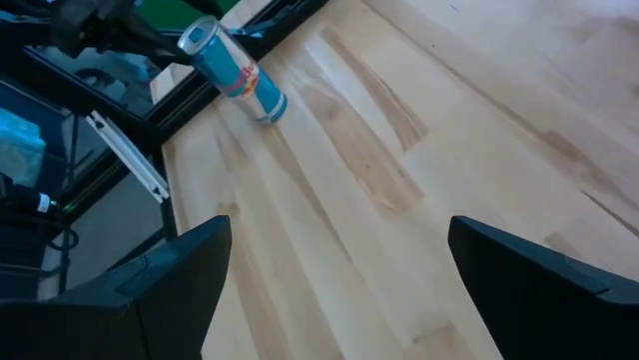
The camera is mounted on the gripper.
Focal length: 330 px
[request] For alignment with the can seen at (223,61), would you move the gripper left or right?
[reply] left
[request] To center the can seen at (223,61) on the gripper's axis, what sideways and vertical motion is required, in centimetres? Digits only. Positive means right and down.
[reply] [-10.7, -5.2]
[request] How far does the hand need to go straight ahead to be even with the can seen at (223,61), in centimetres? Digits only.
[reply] 25.5
